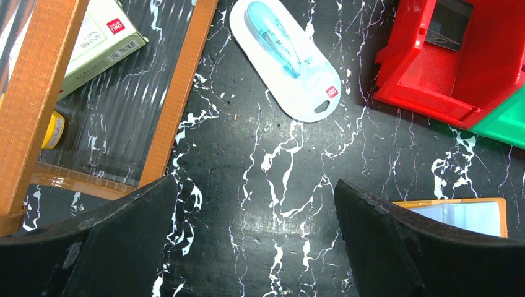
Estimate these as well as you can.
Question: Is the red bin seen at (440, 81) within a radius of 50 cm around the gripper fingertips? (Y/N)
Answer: Y.

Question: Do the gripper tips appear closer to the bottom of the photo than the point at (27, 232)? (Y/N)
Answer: N.

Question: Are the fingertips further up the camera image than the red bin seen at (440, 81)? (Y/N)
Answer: N.

